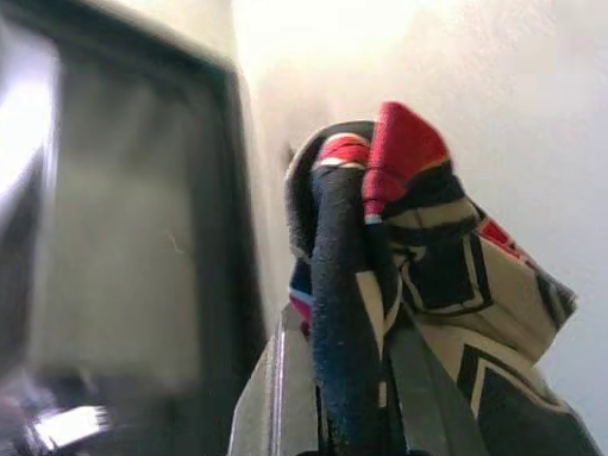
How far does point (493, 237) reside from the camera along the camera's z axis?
0.111 m

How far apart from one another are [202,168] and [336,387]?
36.93 inches

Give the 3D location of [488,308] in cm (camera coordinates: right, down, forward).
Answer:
(4.3, 1.9, 11.2)

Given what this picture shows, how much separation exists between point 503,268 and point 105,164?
0.845 metres

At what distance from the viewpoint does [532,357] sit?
120mm

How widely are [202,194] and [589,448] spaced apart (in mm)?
897

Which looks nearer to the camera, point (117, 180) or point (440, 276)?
point (440, 276)

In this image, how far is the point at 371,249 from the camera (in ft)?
0.243

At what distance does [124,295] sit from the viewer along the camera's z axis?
32.35 inches

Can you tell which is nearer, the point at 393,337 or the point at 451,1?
the point at 393,337

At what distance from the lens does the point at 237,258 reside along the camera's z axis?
0.942m

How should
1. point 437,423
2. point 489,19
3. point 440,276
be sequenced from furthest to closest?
1. point 489,19
2. point 440,276
3. point 437,423

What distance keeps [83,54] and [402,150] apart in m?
0.927

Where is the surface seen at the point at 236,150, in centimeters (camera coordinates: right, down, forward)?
(-14.0, -15.8, 98.8)

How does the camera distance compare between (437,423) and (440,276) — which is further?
(440,276)

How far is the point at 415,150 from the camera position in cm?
8.4

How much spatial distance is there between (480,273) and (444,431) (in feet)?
0.159

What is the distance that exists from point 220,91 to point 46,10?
34.2 cm

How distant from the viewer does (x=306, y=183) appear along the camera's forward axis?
0.086 m

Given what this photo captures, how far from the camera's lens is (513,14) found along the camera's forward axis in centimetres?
75.9

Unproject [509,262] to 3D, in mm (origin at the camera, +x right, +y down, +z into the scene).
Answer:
(47, 8, 112)

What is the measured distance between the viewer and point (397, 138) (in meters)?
0.082

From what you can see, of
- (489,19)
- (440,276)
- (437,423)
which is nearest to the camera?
(437,423)
